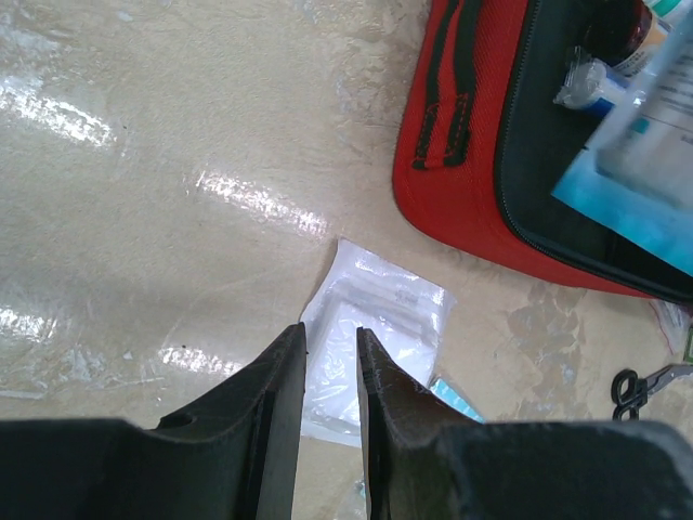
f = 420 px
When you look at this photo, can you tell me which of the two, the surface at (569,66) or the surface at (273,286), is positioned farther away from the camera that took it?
Comparing the surface at (569,66) with the surface at (273,286), the object at greater depth is the surface at (569,66).

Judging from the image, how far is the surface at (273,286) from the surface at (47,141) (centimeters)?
Going straight from the surface at (273,286) to the surface at (47,141) covers 11.9 cm.

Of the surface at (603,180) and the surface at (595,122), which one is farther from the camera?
Between the surface at (603,180) and the surface at (595,122), the one that lies farther from the camera is the surface at (595,122).

